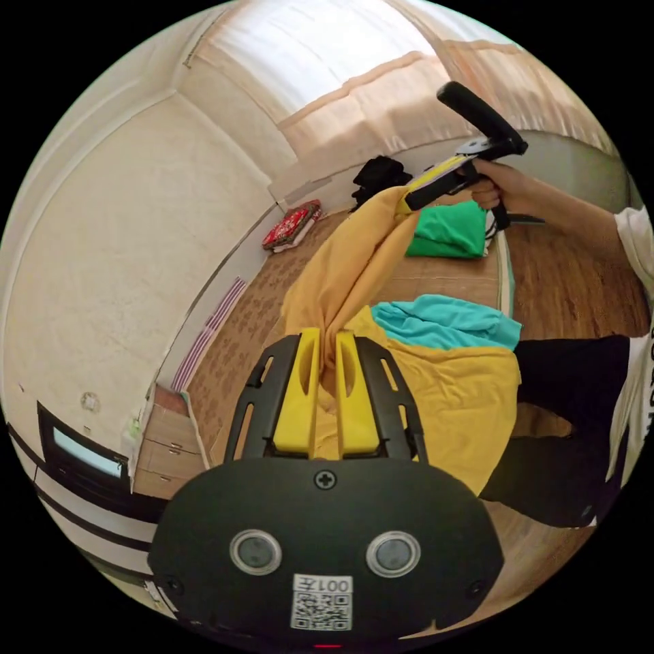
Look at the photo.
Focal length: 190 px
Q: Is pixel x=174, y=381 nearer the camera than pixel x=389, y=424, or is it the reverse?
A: Pixel x=389, y=424.
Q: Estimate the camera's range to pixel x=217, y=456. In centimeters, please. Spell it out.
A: Seventy-six centimetres.
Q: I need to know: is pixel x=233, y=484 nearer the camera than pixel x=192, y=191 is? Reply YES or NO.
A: YES.
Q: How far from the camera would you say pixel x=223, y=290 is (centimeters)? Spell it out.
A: One hundred sixty-one centimetres.
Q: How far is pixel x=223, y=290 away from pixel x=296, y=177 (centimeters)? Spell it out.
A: One hundred twenty-six centimetres.
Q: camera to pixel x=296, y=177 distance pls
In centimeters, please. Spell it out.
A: One hundred forty-one centimetres.
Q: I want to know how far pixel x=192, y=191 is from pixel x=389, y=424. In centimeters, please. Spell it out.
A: Two hundred sixteen centimetres.
